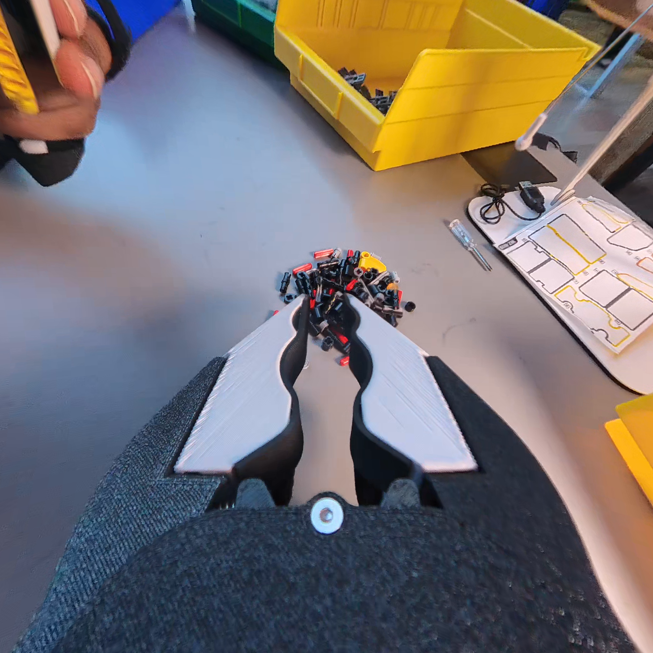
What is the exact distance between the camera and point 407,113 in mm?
255

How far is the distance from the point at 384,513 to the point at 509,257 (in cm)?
27.9

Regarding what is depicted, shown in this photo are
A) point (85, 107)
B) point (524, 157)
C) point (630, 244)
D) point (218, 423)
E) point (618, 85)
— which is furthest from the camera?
point (618, 85)

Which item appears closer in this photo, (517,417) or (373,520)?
(373,520)

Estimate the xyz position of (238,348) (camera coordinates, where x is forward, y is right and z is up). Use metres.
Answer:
(0.099, -0.030, -0.007)

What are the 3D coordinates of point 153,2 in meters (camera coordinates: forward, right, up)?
(0.370, -0.217, 0.407)

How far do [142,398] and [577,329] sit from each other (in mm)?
313

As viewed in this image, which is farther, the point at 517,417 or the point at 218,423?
the point at 517,417

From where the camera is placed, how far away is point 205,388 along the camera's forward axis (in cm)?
8.3

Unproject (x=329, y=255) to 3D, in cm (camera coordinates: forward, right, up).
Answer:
(23.5, 0.3, 5.7)

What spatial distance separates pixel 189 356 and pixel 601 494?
261 millimetres

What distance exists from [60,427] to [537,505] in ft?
0.64

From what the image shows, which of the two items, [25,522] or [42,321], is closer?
[25,522]

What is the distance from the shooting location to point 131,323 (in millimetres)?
180

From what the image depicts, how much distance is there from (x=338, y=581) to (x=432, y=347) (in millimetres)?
181

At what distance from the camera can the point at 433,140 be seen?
1.004ft

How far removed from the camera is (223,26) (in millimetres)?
397

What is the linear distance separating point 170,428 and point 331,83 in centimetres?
33.6

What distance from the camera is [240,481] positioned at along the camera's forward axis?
0.06m

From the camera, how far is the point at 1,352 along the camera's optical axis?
15.9cm

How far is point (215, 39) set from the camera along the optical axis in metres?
0.40

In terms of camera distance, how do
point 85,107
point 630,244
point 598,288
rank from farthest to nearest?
point 630,244 > point 598,288 > point 85,107

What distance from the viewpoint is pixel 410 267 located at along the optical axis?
0.24m
